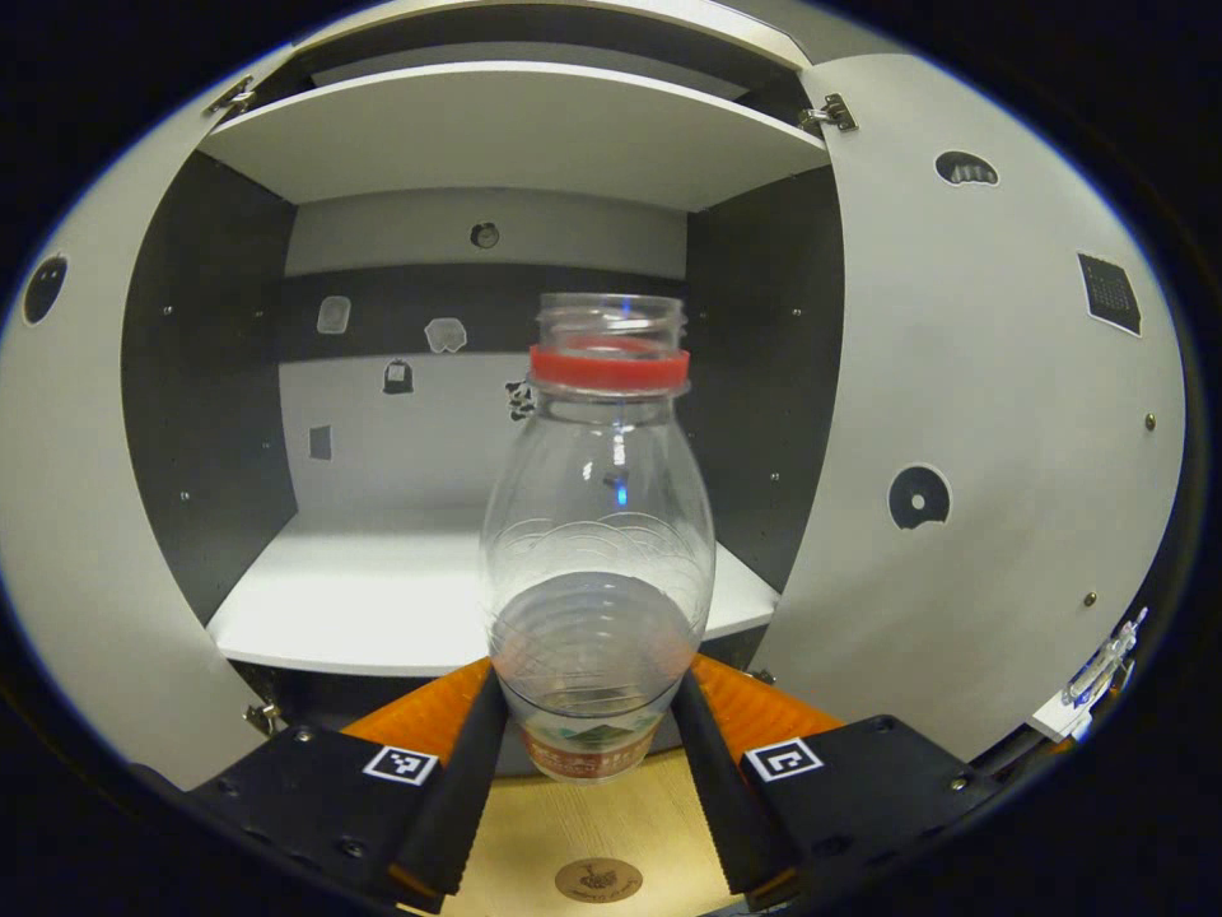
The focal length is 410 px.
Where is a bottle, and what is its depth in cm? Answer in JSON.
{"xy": [595, 536], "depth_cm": 8.0}
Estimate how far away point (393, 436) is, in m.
0.435
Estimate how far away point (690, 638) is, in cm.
9.4
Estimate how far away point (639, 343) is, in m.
0.070
